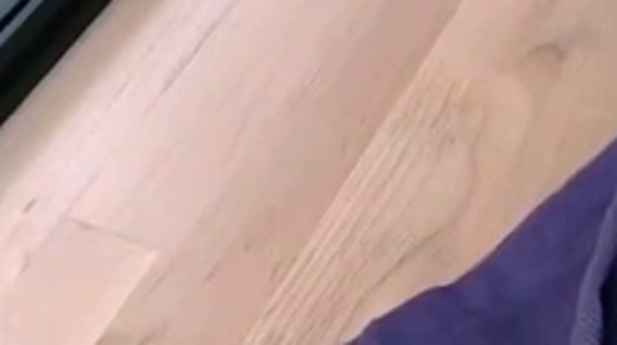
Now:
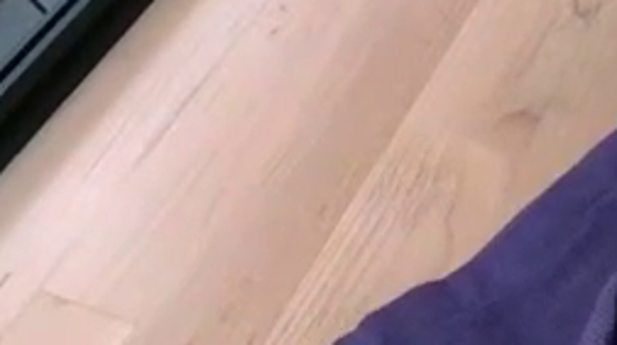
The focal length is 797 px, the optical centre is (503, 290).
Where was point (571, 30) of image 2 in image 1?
out of view
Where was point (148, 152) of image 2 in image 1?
[170, 83]
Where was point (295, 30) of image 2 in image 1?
out of view
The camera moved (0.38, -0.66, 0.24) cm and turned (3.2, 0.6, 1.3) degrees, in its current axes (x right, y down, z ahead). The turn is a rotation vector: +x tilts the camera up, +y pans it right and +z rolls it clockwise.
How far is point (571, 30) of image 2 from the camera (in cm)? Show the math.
Match in image 1: out of view, so can't triangulate
Depth by eye ≈ 26.2 cm
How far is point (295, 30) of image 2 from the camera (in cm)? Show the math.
Match in image 1: out of view, so can't triangulate
Depth by eye ≈ 30.4 cm
